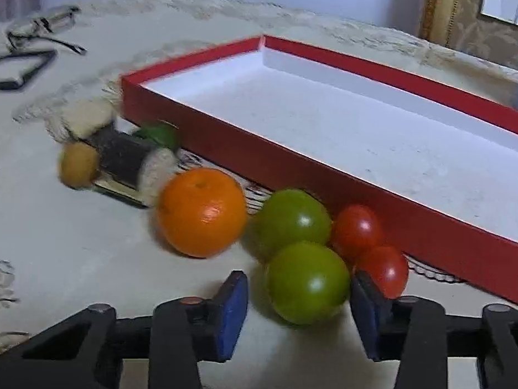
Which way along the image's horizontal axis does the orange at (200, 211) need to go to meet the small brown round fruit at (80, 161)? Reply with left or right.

left

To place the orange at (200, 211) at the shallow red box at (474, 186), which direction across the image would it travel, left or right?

right

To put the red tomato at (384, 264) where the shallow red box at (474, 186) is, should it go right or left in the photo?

right

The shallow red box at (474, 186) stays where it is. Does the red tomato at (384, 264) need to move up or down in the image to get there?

up

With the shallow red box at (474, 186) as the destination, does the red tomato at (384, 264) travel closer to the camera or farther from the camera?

farther

